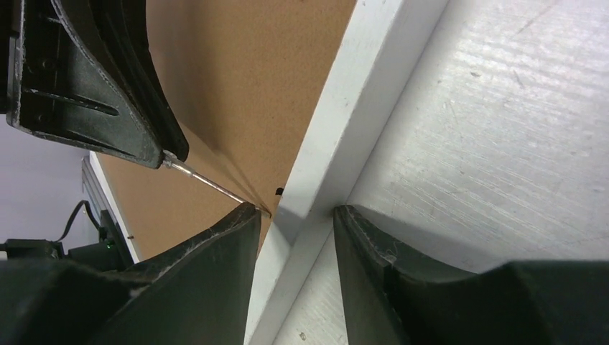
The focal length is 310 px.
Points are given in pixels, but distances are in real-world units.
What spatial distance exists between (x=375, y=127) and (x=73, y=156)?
0.746 meters

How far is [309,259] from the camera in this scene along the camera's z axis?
0.164 m

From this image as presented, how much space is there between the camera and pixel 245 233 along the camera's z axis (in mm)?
118

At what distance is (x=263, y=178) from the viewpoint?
181 mm

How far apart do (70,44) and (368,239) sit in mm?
185

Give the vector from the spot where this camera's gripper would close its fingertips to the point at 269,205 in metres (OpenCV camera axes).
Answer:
(-0.016, 0.001, 0.030)

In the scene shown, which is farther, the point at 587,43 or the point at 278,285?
the point at 278,285

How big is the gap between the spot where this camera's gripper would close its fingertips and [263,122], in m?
0.056

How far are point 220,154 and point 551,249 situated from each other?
17.8cm

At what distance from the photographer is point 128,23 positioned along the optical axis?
0.191m

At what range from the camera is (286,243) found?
0.151 meters

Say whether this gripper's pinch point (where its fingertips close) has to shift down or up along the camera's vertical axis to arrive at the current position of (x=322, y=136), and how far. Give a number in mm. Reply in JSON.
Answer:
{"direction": "up", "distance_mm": 33}

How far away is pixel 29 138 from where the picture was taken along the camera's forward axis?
1.962 ft

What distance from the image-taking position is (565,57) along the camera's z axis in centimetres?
8.7

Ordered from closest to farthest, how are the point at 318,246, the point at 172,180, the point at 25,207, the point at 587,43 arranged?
the point at 587,43 → the point at 318,246 → the point at 172,180 → the point at 25,207

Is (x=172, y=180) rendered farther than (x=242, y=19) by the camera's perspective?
Yes

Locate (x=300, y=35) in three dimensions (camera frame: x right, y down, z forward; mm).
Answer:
(-1, -64, 147)

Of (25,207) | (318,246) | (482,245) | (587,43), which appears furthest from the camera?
(25,207)

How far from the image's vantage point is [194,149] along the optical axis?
9.29 inches

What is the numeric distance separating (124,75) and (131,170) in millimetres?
210

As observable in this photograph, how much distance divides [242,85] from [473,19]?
12.3 cm

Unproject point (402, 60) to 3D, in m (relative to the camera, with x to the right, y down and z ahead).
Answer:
(0.037, -0.041, 0.115)

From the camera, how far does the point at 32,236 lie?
0.683 m

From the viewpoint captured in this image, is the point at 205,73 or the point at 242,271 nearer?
the point at 242,271

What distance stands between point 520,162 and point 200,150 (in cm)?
19.6

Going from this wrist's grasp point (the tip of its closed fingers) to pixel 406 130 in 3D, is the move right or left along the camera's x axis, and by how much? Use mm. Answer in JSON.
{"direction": "right", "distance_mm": 45}

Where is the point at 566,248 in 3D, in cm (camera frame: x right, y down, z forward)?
(7.8, 2.3, 9.1)
